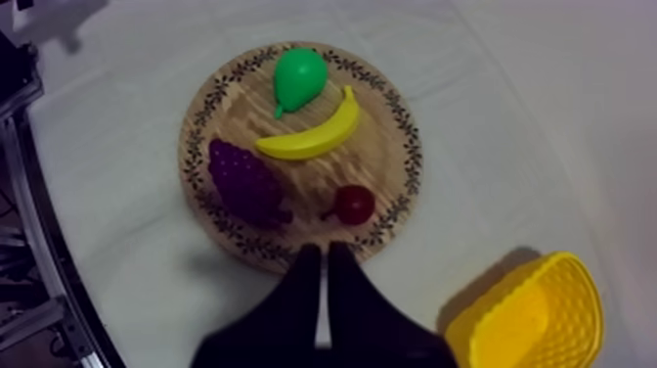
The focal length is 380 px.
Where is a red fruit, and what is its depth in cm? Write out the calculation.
Pixel: (355, 204)
Endpoints: (334, 201), (375, 209)
Span in pixels = sqrt((375 - 334)**2 + (209 - 201)**2) = 42 px
Actual span ~ 4.8 cm
Depth = focal length * actual span / span in pixels = 380 * 4.8 / 42 = 43.4 cm
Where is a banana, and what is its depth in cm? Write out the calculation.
Pixel: (308, 132)
Endpoints: (274, 157), (358, 107)
Span in pixels = sqrt((358 - 274)**2 + (157 - 107)**2) = 98 px
Actual span ~ 12.1 cm
Depth = focal length * actual span / span in pixels = 380 * 12.1 / 98 = 46.9 cm
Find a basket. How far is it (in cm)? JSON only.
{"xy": [533, 314], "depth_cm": 49.3}
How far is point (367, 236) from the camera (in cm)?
45.5
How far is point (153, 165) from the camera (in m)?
0.426
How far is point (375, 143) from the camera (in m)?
0.489
